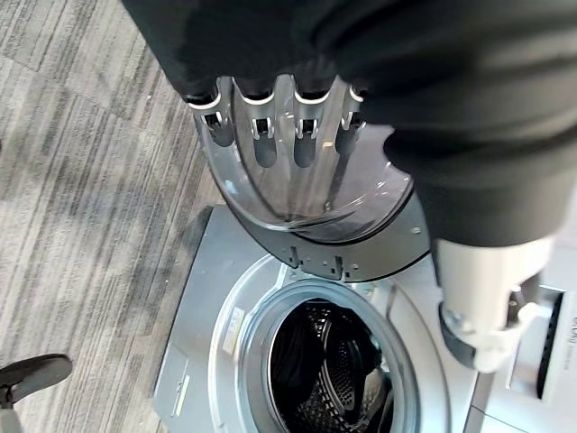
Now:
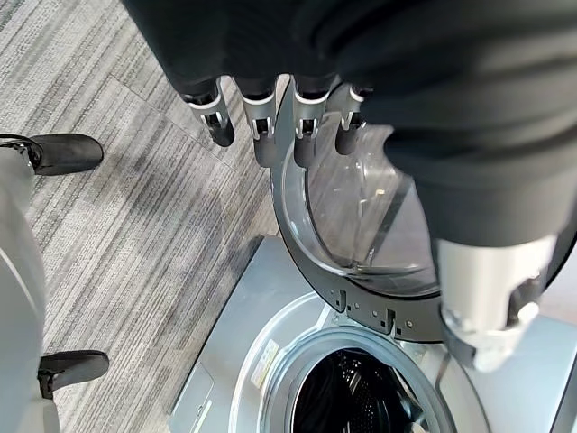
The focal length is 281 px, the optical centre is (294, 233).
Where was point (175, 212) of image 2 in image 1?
[104, 195]
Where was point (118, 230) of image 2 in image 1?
[42, 225]
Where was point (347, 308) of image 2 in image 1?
[300, 262]
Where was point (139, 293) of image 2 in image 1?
[86, 288]
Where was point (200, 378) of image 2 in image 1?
[174, 357]
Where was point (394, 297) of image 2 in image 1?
[338, 243]
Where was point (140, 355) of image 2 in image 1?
[105, 349]
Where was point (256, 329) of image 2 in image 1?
[219, 300]
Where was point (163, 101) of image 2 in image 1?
[59, 69]
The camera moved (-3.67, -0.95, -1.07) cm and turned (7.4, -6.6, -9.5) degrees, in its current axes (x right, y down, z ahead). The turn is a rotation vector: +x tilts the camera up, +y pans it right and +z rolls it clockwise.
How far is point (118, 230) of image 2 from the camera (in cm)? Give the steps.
In image 1: (42, 225)
Lens distortion: small
Without the rotation = (42, 225) rotated by (-7.4, 6.6, 9.5) degrees = (97, 225)
Disparity in x = 97 - 118 = -21 px
Pixels from centre = 97 - 294 = -197 px
Depth = (focal length × move right - pixels from centre × move ahead) / disparity = (281 × (-3.67) - (-197) × (-1.07)) / (-21) = (-1031.27 - 210.79) / (-21) = -1242.06 / (-21) = 59.1 cm
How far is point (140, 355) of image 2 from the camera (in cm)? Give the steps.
In image 1: (105, 349)
Lens distortion: small
Without the rotation = (105, 349) rotated by (-7.4, 6.6, 9.5) degrees = (121, 353)
Disparity in x = 121 - 140 = -19 px
Pixels from centre = 121 - 294 = -173 px
Depth = (focal length × move right - pixels from centre × move ahead) / disparity = (281 × (-3.67) - (-173) × (-1.07)) / (-19) = (-1031.27 - 185.11) / (-19) = -1216.38 / (-19) = 64.0 cm
